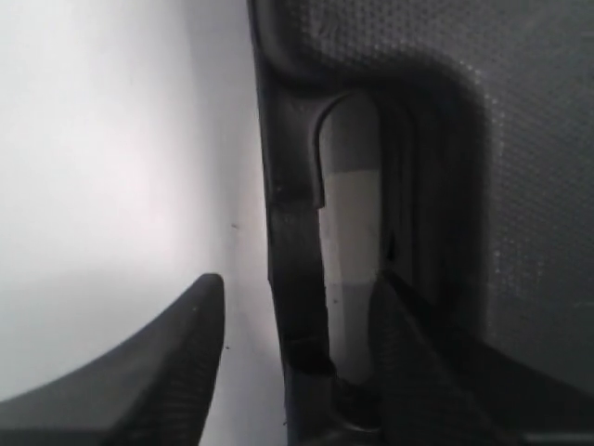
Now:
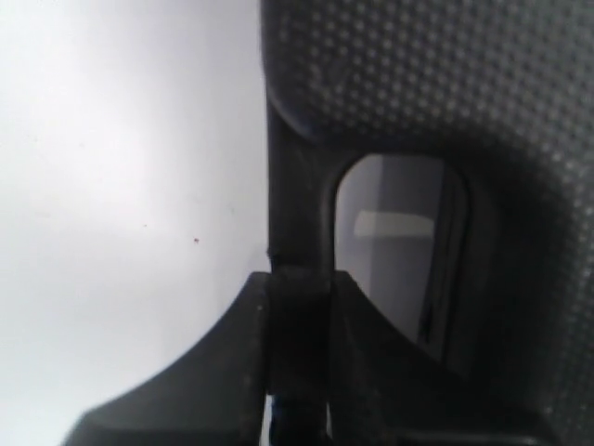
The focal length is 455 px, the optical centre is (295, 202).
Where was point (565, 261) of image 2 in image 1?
moved
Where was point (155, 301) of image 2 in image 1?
out of view
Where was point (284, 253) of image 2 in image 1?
moved
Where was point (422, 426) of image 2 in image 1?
on the gripper
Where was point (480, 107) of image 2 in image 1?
moved
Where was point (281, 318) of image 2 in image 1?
moved
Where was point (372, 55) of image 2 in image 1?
moved
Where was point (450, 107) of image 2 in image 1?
moved
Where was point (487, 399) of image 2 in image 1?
on the gripper
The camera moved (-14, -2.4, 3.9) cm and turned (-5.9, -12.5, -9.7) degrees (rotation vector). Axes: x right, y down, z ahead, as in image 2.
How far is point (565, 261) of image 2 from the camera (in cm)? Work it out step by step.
Same point in image 1: it moved, so can't triangulate
Depth ≈ 6.9 cm
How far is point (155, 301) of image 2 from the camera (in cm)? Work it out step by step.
Same point in image 1: out of view, so can't triangulate
Depth ≈ 15.4 cm
